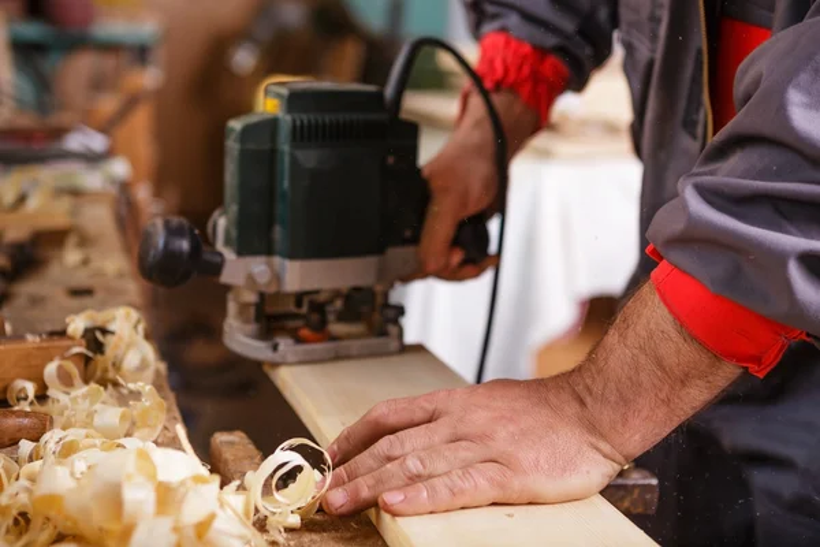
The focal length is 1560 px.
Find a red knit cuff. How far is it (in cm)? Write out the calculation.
Location: (722, 320)
Endpoints: (647, 253), (779, 358)
Span in pixels = √((779 - 647)² + (358 - 253)²) = 169 px
True span ≈ 10.5 cm
Distance from the camera = focal length · true span / span in pixels = 1560 · 10.5 / 169 = 96.9 cm
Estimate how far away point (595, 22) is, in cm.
134.9
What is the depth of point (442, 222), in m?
1.26
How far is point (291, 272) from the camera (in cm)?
118.9
